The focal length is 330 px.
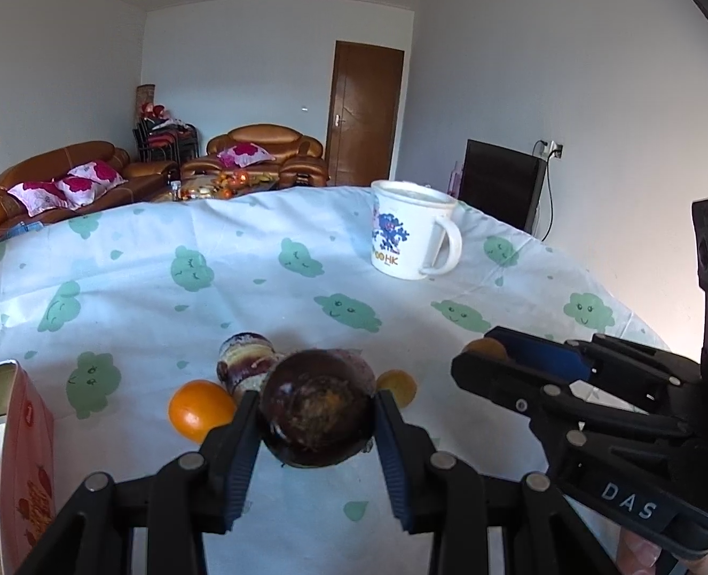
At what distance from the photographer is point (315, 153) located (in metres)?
3.497

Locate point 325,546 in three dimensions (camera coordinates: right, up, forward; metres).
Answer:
(-0.009, -0.118, 0.114)

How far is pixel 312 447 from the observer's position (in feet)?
0.306

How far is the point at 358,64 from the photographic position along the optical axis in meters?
3.451

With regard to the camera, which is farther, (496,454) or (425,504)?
(496,454)

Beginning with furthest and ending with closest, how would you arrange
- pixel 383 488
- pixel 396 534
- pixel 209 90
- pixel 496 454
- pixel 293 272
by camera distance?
1. pixel 209 90
2. pixel 293 272
3. pixel 496 454
4. pixel 383 488
5. pixel 396 534

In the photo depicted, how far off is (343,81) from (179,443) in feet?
14.215

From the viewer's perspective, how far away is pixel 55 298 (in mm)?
220

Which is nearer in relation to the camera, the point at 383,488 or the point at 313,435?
the point at 313,435

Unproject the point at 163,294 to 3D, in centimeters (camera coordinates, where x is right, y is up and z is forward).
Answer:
(-17.8, -0.4, 26.9)

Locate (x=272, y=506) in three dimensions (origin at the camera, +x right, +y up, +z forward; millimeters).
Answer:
(-37, -105, 128)

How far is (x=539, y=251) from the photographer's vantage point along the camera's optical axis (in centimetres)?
39.3

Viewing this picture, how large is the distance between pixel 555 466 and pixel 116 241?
0.390m

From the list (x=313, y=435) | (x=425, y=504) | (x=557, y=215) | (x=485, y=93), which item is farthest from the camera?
(x=485, y=93)

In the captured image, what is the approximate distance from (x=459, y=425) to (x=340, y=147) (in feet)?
13.821

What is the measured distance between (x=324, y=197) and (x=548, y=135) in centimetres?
158.3

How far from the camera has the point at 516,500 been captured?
0.062m

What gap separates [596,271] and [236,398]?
1392 millimetres

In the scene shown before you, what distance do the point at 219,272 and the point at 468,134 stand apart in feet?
8.383

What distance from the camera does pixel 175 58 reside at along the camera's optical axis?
300.2 centimetres

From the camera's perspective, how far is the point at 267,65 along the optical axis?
328.9cm

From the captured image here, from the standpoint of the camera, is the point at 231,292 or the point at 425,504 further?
the point at 231,292

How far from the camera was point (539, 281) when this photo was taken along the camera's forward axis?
0.356 metres
